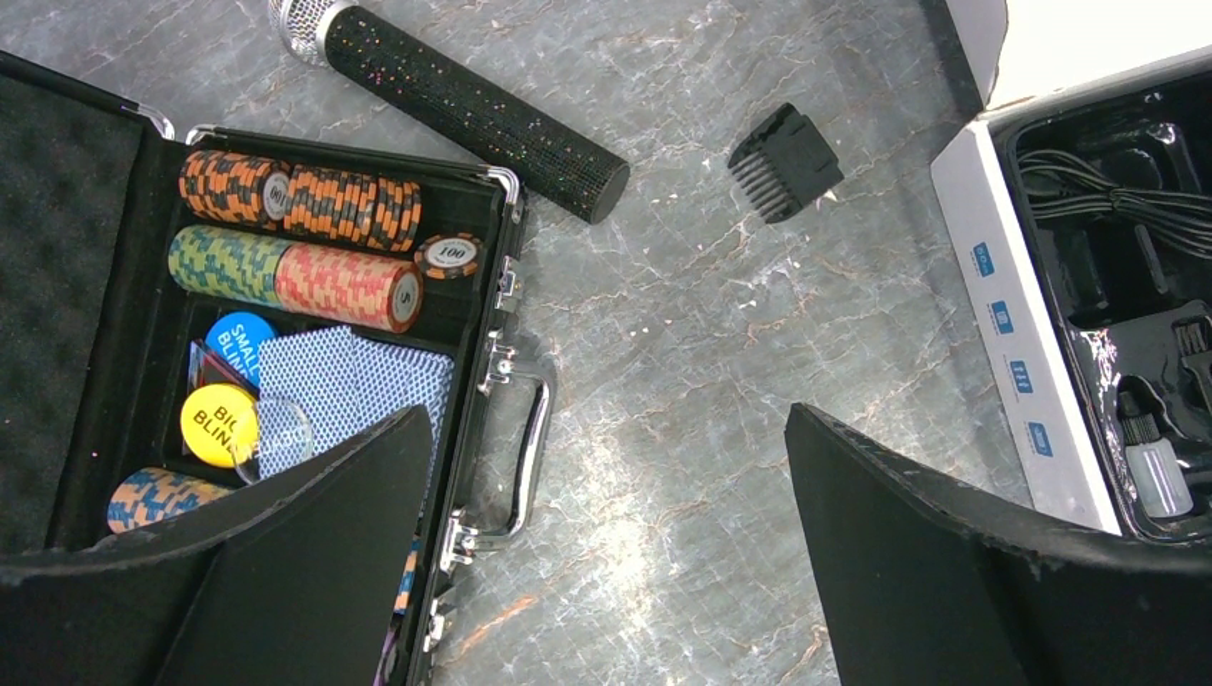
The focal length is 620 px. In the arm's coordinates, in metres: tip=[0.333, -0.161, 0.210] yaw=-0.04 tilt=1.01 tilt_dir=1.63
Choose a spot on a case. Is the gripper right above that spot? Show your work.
Case: pixel (486, 275)
Where the gripper would land: (667, 421)
Error right in the image ≈ -0.089 m
Error up in the image ≈ 0.076 m
Image right, in the arm's axes = (cos(yaw), sin(yaw)) = (cos(-0.04), sin(-0.04)) = (0.999, -0.040)
Image up, in the arm's axes = (-sin(yaw), cos(yaw)) = (0.040, 0.999)
Move = error right × image right + error up × image up = -0.089 × (0.999, -0.040) + 0.076 × (0.040, 0.999) = (-0.086, 0.079) m
New position = tip + move = (0.333, -0.161) + (-0.086, 0.079) = (0.247, -0.082) m
Distance to move = √((-0.086)² + 0.079²) = 0.117 m
Lined up (within 0.02 m)? 0.117 ≥ 0.02, so no
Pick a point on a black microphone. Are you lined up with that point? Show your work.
Black microphone: pixel (473, 100)
Where the gripper would land: (667, 421)
Error right in the image ≈ -0.098 m
Error up in the image ≈ 0.172 m
Image right, in the arm's axes = (cos(yaw), sin(yaw)) = (cos(-0.04), sin(-0.04)) = (0.999, -0.040)
Image up, in the arm's axes = (-sin(yaw), cos(yaw)) = (0.040, 0.999)
Move = error right × image right + error up × image up = -0.098 × (0.999, -0.040) + 0.172 × (0.040, 0.999) = (-0.091, 0.176) m
New position = tip + move = (0.333, -0.161) + (-0.091, 0.176) = (0.242, 0.015) m
Distance to move = √((-0.091)² + 0.176²) = 0.198 m
Lined up (within 0.02 m)? 0.198 ≥ 0.02, so no
